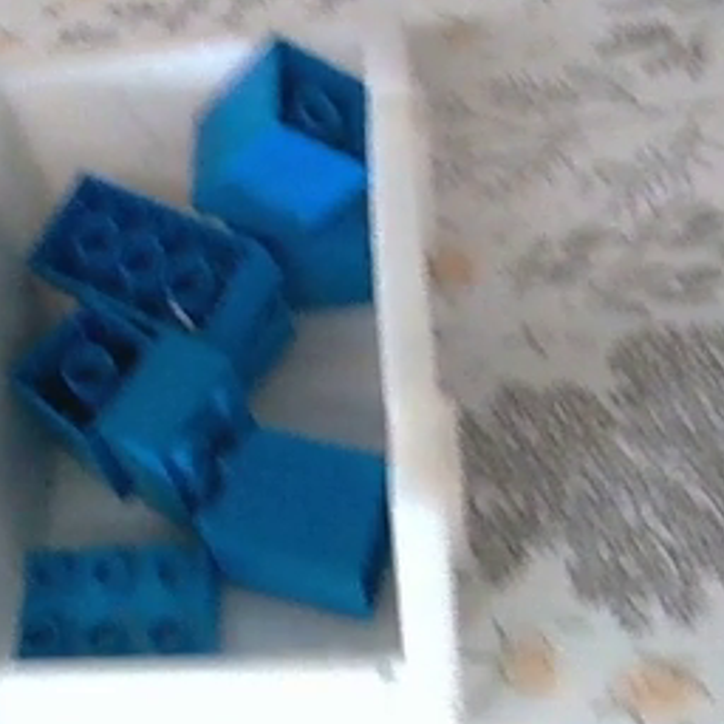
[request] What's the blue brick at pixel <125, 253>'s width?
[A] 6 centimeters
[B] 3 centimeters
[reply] B
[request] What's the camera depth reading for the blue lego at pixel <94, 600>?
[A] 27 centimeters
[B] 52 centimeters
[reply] A
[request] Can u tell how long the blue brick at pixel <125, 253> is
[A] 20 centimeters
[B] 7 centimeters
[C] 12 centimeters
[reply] B
